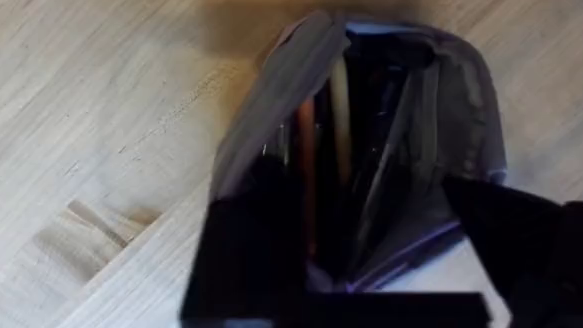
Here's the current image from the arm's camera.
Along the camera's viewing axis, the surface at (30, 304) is 10.0 inches out.
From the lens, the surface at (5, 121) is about 9.0 inches away.
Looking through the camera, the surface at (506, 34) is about 9.4 inches away.
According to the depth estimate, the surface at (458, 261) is 10.7 inches from the camera.
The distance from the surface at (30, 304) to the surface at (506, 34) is 14.7 inches.
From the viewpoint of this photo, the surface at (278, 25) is 9.0 inches away.
